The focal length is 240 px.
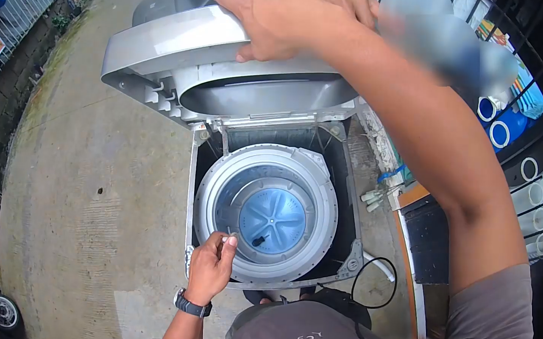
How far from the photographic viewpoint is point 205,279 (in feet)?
1.146

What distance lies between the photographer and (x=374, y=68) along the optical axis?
16.8 cm

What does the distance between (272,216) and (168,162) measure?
90.7 cm

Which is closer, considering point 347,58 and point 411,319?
point 347,58

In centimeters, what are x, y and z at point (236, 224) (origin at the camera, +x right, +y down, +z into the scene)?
(-17.0, 27.5, 113.4)

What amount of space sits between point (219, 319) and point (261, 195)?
824 mm

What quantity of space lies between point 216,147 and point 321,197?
41.7 cm

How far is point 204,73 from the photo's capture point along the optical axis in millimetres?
354

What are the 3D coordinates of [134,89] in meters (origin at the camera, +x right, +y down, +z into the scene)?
(-0.249, -0.147, 0.357)

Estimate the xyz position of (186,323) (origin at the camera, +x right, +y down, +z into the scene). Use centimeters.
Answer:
(-14.1, 27.0, 32.2)

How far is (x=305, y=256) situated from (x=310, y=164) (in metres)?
0.300

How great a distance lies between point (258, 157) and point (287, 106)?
0.767ft

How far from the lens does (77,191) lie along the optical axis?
4.720 feet

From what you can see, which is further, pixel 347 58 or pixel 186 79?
pixel 186 79

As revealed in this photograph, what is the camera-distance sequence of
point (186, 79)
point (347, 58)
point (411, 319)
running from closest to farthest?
1. point (347, 58)
2. point (186, 79)
3. point (411, 319)

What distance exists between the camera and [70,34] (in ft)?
7.174

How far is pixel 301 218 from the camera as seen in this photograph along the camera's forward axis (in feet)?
3.742

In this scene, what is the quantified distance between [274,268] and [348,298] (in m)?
0.269

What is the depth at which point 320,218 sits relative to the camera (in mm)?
727

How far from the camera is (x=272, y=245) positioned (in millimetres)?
1108

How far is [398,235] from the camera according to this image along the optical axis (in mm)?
1365

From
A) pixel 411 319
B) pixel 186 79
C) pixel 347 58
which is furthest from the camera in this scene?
pixel 411 319
